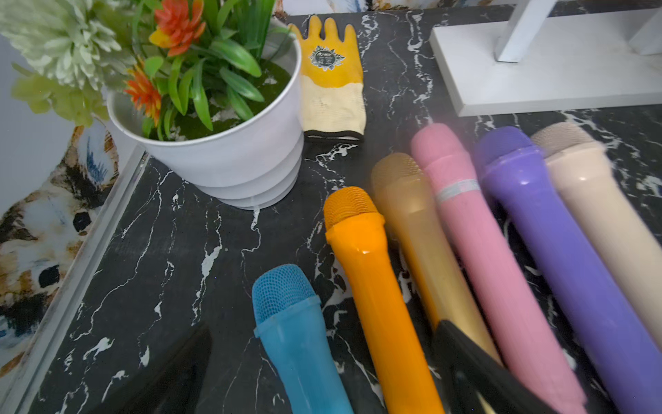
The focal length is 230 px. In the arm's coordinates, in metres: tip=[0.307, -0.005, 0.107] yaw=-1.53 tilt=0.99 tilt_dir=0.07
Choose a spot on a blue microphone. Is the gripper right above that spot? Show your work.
Blue microphone: at (297, 340)
Going straight down, the gripper lands at: (330, 338)
Error right in the image ~ -0.020 m
Error up in the image ~ -0.002 m
Image right, in the arm's axes = (cos(yaw), sin(yaw)) = (cos(-1.53), sin(-1.53)) = (0.041, -0.999)
Image up, in the arm's axes = (-sin(yaw), cos(yaw)) = (0.999, 0.041)
Move = error right * image right + error up * image up = -0.020 * (0.041, -0.999) + (-0.002) * (0.999, 0.041) = (-0.003, 0.020) m
Target = tip + move = (0.307, -0.005) + (-0.003, 0.020) = (0.304, 0.015) m
Length of the move = sqrt((-0.003)**2 + 0.020**2) = 0.02022 m
Lined up (within 0.02 m)? 0.02022 >= 0.02, so no
